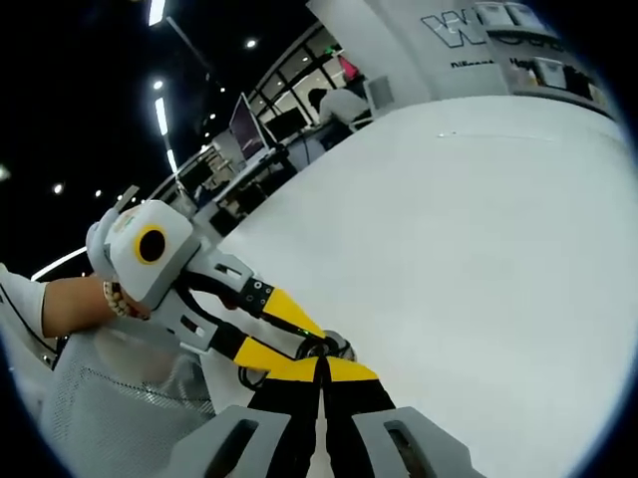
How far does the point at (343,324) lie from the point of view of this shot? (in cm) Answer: 16.8 cm.
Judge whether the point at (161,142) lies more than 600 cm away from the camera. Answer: No.
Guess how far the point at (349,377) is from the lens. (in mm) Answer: 80 mm.
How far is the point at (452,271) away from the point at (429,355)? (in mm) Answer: 71 mm.
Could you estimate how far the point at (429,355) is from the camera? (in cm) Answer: 11.4 cm.
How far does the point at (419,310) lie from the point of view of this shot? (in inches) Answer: 5.6 in.
